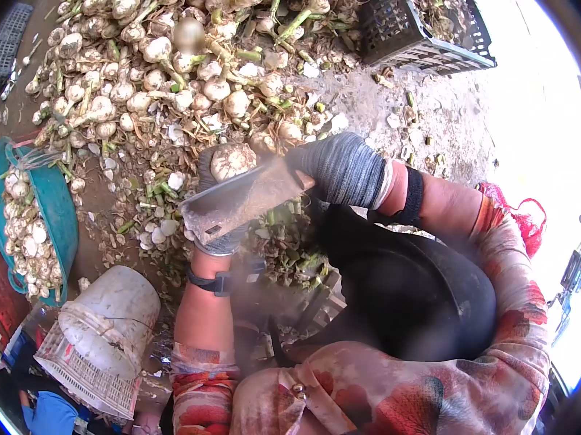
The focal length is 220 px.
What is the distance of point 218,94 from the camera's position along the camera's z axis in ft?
1.197

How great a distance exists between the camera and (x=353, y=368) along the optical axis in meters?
0.159

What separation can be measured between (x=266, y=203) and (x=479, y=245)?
281 mm

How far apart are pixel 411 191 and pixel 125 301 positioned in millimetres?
625

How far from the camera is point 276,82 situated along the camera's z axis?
37.9cm

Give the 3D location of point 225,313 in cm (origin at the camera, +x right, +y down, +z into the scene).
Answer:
(-9.0, 13.5, 28.3)

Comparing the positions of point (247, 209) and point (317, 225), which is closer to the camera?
point (247, 209)

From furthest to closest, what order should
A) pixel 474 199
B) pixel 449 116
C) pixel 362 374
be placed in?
pixel 449 116, pixel 474 199, pixel 362 374

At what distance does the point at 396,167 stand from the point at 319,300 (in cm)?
49.6

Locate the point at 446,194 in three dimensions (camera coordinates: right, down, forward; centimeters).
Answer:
(19.6, -2.9, 23.0)

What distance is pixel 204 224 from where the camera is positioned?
21.2cm

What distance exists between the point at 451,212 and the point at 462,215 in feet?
0.062

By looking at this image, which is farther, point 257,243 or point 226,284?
point 257,243

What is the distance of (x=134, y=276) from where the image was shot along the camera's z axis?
1.632ft

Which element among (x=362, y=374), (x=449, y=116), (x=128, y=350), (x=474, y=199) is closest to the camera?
(x=362, y=374)

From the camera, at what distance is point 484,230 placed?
8.13 inches

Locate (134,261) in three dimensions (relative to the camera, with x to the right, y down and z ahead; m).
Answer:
(-0.444, 0.125, 0.516)

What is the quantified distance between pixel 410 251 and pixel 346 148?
0.135m

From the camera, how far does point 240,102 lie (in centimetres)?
37.8

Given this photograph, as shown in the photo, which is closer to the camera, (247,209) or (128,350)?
(247,209)

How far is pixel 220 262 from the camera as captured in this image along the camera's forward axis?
0.268 metres

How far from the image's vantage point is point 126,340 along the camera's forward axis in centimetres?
33.6

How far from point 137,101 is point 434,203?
53.8 cm
